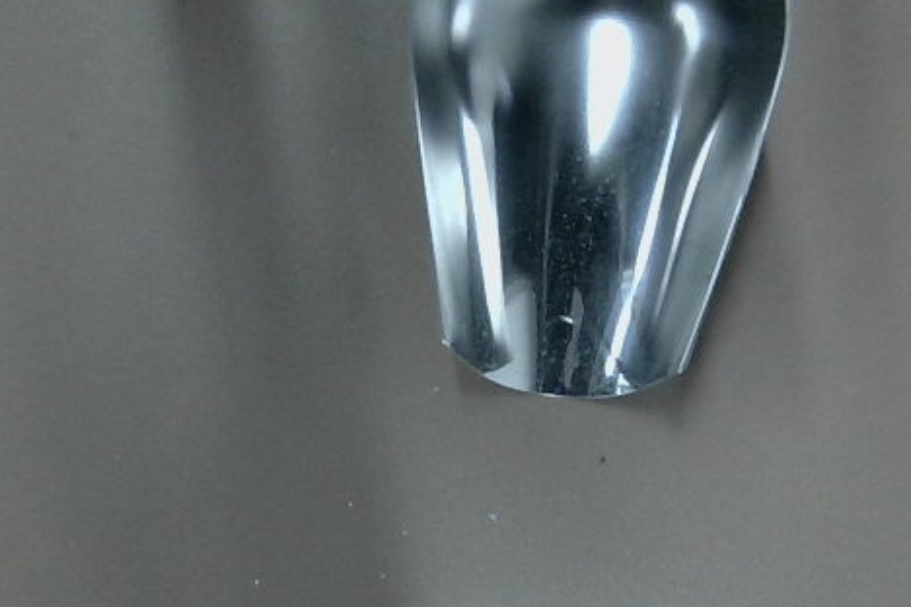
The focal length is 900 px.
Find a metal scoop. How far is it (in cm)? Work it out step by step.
Location: (596, 80)
Edges: (425, 171), (752, 171)
Apparent size = 752 - 425 = 327 px
True size ≈ 9.2 cm
Distance = focal length * true size / apparent size = 900 * 9.2 / 327 = 25.3 cm
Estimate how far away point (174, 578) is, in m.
0.275
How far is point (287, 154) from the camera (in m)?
0.267
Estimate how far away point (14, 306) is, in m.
0.269
